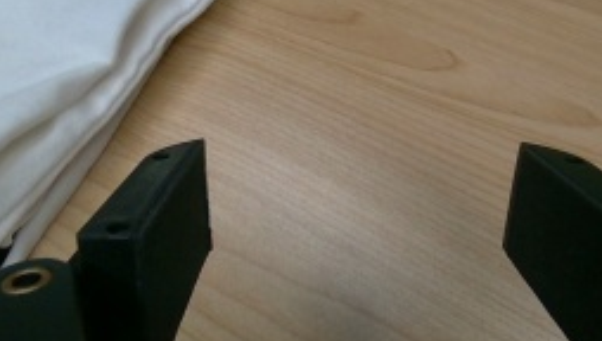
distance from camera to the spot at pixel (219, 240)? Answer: It's 15.0 cm away.
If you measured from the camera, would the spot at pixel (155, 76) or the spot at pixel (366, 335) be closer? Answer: The spot at pixel (366, 335), by the look of it.
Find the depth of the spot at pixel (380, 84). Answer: The camera is 17.9 cm from the spot at pixel (380, 84).
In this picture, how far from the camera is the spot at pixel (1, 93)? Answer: Somewhere near 15.0 cm.
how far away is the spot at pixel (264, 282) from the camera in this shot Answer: Somewhere near 14.3 cm.
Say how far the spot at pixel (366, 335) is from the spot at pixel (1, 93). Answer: That's roughly 12.4 cm.
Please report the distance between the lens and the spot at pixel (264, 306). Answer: Maybe 13.9 cm.
